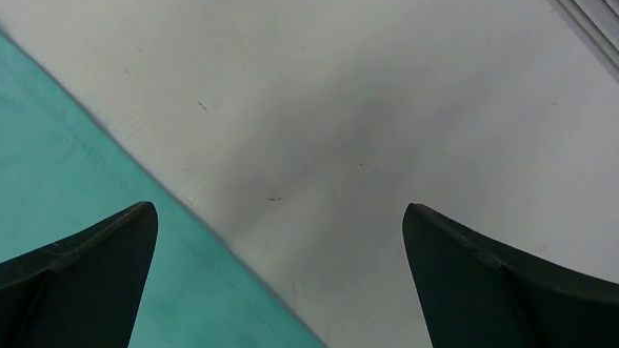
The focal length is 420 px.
The teal cloth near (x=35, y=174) sits on which side of the fingers, left or right?
=> Left.
how far do I still have to push forward to be even with the teal cloth
=> 48 millimetres.
